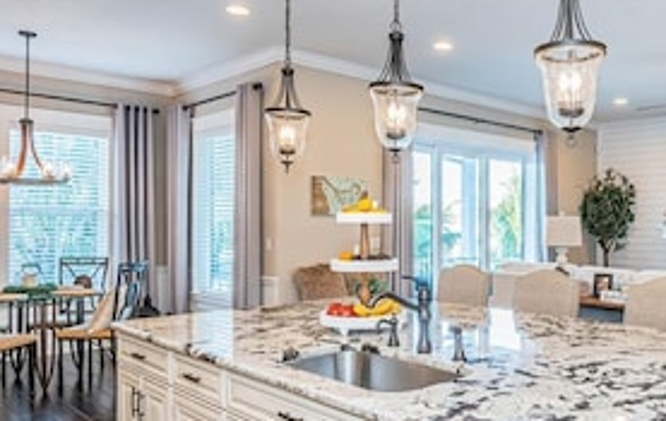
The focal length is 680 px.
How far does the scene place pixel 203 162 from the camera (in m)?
7.45

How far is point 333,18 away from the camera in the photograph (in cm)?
529

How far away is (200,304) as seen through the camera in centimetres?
740

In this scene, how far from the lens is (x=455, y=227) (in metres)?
8.02

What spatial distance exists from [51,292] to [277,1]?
2.99m

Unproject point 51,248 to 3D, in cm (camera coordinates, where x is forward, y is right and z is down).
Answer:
(738, -264, 43)

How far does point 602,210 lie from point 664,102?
1.67 metres

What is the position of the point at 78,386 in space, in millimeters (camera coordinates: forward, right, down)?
(5815, -1946, 1421)

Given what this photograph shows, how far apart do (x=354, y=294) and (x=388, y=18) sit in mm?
2664

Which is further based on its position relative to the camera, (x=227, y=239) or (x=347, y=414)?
(x=227, y=239)

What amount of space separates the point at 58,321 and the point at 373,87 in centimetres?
476

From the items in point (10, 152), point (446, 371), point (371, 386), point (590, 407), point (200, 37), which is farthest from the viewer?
point (10, 152)

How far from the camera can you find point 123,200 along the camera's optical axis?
7.61 m

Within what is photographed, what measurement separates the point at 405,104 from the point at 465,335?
116cm

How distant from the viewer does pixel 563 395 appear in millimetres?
1723

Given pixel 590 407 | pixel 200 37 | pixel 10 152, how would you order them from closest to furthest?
pixel 590 407 → pixel 200 37 → pixel 10 152

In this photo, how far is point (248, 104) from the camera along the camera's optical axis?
6.58 m

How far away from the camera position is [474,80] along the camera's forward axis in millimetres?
7186

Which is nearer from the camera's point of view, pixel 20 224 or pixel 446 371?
pixel 446 371

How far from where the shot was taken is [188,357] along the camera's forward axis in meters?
2.64

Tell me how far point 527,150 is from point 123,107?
15.2 ft

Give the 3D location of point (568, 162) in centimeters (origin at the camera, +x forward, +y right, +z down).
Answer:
(895, 323, -66)

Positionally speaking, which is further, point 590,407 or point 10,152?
point 10,152
